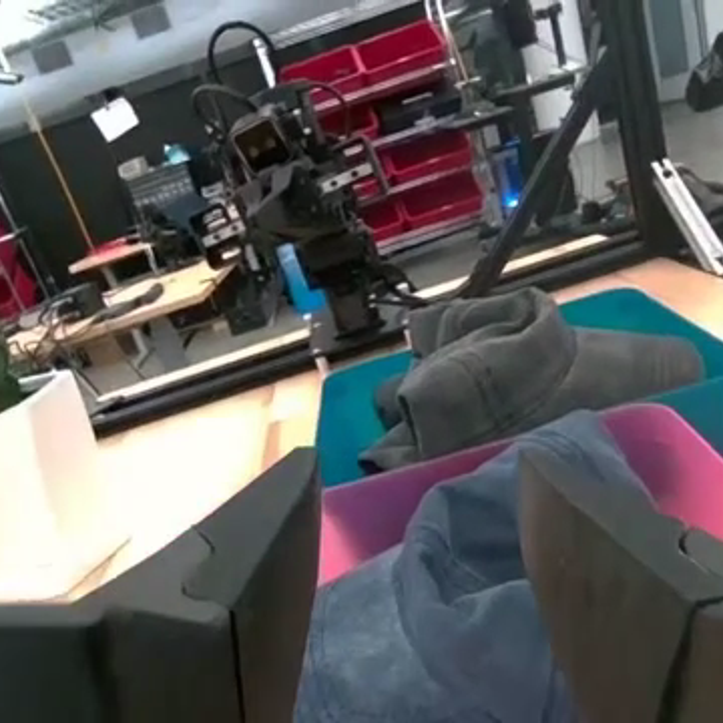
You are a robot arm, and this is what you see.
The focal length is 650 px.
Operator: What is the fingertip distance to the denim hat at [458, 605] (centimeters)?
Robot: 14.2 centimeters
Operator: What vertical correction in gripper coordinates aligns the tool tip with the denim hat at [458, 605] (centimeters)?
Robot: 10.4 centimeters down
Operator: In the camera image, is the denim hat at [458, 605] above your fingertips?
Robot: no
